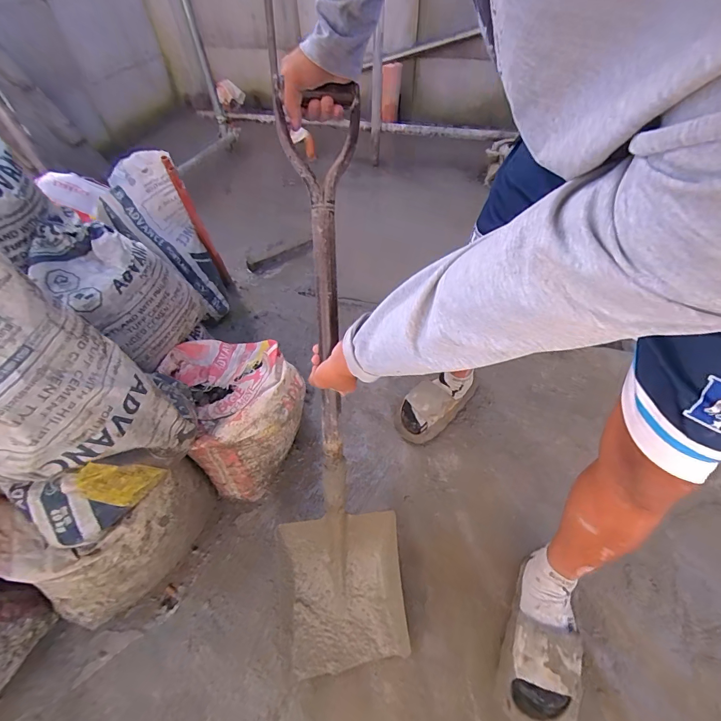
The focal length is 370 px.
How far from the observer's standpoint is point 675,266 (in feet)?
0.421

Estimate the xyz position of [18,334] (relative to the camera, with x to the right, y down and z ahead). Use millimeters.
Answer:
(-397, -30, 429)

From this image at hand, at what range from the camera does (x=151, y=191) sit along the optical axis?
1053 mm

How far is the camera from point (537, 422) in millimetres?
1019

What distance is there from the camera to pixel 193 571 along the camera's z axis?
81.5 centimetres

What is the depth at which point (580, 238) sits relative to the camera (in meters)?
0.168

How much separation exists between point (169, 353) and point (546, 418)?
99.0 centimetres

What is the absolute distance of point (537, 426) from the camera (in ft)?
3.318

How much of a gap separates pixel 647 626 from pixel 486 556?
1.034 ft

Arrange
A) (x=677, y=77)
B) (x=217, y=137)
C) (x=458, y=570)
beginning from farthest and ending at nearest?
(x=217, y=137) > (x=458, y=570) > (x=677, y=77)

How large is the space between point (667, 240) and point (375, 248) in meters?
2.203

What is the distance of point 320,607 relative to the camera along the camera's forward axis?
703 mm

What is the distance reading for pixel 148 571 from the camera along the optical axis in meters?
0.694

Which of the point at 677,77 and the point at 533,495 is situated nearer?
the point at 677,77

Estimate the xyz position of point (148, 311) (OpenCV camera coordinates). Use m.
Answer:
(-0.451, -0.104, 0.786)

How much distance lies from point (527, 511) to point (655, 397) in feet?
1.860

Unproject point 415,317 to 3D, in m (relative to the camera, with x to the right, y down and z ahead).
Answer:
(0.050, -0.039, 0.337)

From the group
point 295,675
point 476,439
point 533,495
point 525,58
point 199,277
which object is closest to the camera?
point 525,58

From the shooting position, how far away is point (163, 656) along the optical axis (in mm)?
719

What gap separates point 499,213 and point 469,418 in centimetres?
64.3

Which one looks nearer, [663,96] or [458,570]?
[663,96]

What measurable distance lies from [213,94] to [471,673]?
106.79 inches

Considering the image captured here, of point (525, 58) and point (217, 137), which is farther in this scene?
point (217, 137)
